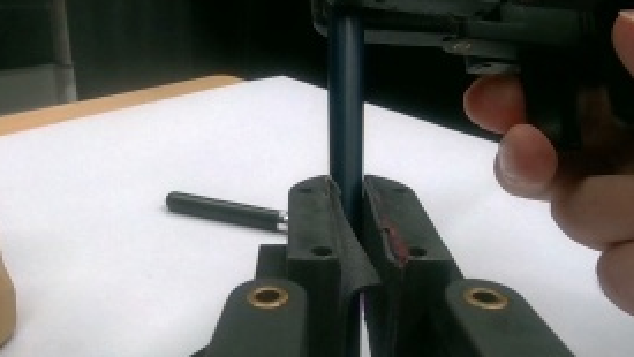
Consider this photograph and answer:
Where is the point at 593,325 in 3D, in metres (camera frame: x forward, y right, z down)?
(0.260, 0.143, 0.076)

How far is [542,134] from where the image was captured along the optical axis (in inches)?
5.45

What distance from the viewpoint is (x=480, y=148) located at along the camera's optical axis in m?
0.481

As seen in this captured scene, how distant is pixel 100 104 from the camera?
0.525 m

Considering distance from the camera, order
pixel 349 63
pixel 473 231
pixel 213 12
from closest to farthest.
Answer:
1. pixel 349 63
2. pixel 473 231
3. pixel 213 12

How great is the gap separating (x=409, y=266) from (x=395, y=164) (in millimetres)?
350

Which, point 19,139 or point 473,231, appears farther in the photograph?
point 19,139

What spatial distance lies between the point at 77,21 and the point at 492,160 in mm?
1806

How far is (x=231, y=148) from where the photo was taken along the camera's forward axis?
1.349 ft

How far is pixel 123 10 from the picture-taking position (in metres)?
2.044

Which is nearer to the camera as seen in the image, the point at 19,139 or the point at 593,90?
the point at 593,90

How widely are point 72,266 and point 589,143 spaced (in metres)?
0.238

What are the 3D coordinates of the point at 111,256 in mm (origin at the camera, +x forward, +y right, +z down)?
(263, -111, 42)

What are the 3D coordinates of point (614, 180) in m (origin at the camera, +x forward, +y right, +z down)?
(0.139, 0.081, 0.001)

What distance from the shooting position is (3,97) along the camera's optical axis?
1570 mm

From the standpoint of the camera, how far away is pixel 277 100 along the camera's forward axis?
21.51 inches

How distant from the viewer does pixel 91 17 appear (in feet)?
6.250

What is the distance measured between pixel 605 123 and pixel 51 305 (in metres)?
0.235

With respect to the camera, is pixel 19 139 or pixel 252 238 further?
pixel 19 139

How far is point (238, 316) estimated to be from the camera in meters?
0.066

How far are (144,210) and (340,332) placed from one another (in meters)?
0.258

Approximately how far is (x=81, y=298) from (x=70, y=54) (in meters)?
1.644

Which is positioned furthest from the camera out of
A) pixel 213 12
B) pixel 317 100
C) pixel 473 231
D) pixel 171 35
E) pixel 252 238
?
pixel 171 35
